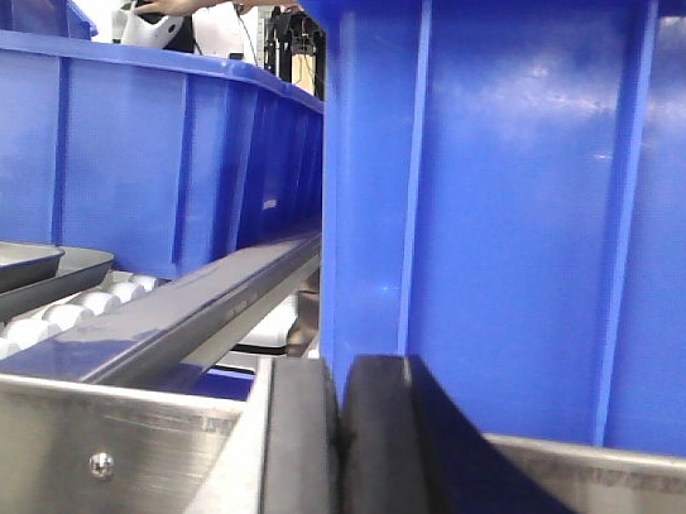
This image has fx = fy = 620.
**Question:** For this image, determine the depth of the spot at pixel <545, 140>.
**Answer:** Around 7.9 in.

**Question:** What's the distance to the spot at pixel <143, 426> from the camera position?
**Answer:** Around 8.2 in.

**Question:** What is the depth value of the spot at pixel <180, 505>?
**Answer:** Around 8.1 in.

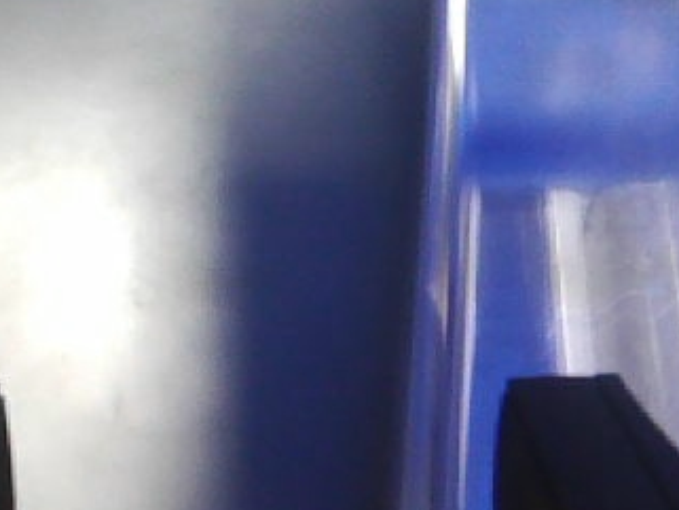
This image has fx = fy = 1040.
**Question:** For this image, determine the depth of the spot at pixel <89, 485>.
**Answer:** Around 7.7 in.

**Question:** What's the distance to the spot at pixel <151, 149> from the camera position?
**Answer:** Around 8.3 in.

**Question:** What is the depth value of the spot at pixel <667, 394>?
**Answer:** Around 9.5 in.

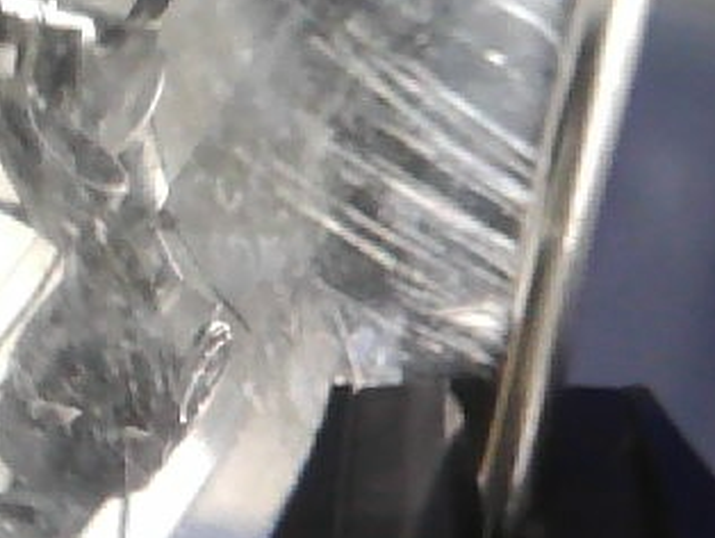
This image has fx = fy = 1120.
**Question:** For this image, determine the depth of the spot at pixel <399, 333>.
**Answer:** Around 5.0 in.

**Question:** What's the distance to the spot at pixel <58, 217> from the camera position?
**Answer:** Around 6.6 in.

**Question:** What is the depth value of the spot at pixel <524, 295>?
**Answer:** Around 4.5 in.

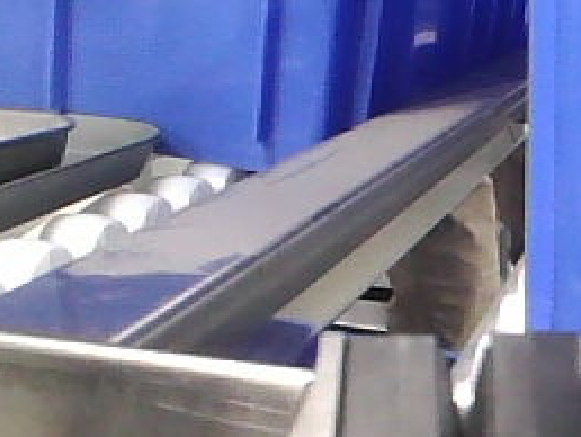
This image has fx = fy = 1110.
**Question:** For this image, determine the depth of the spot at pixel <433, 21>.
**Answer:** Around 22.9 in.

**Question:** What's the distance to the spot at pixel <539, 408> from the camera position?
**Answer:** Around 3.8 in.

**Question:** What is the depth value of the spot at pixel <255, 217>?
**Answer:** Around 13.8 in.

